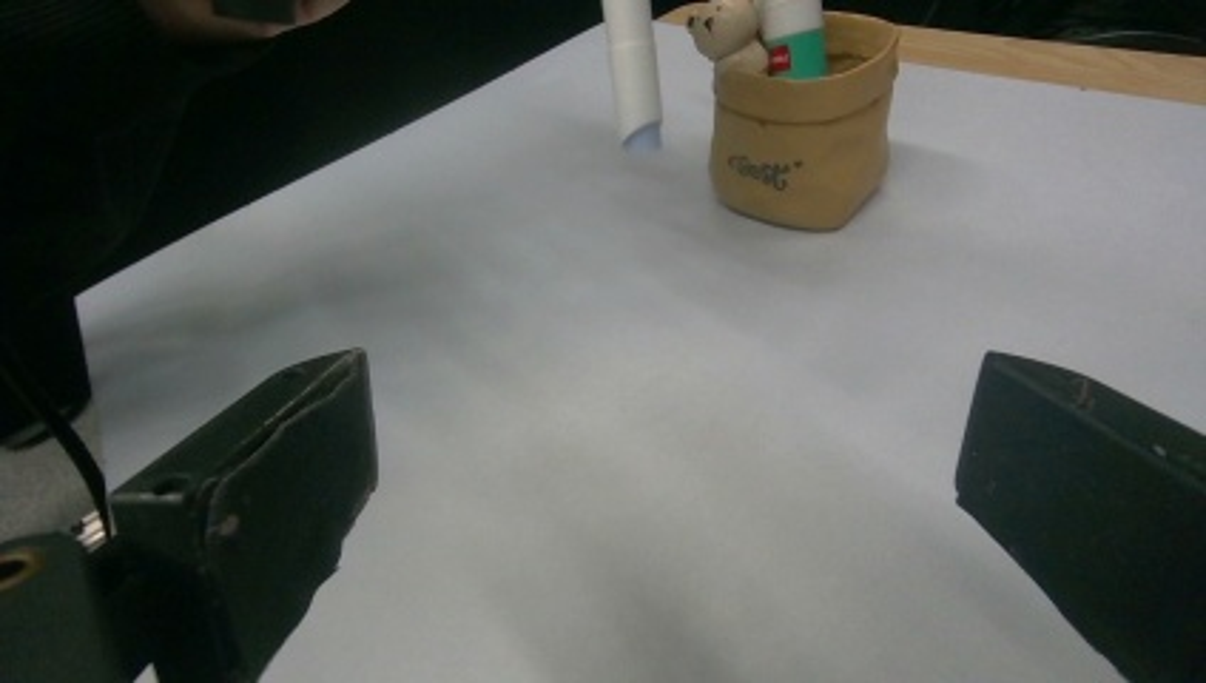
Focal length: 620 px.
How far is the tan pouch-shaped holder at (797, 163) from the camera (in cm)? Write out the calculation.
Physical size ≈ 7.4 cm
Edges: (715, 110), (885, 127)
Size in the image = √((885 − 715)² + (127 − 110)²) = 171 px
Distance = focal length × physical size / size in the image = 620 × 7.4 / 171 = 26.8 cm
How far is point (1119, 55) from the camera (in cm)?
38.2
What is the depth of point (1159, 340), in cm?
21.3
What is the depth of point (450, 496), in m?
0.234
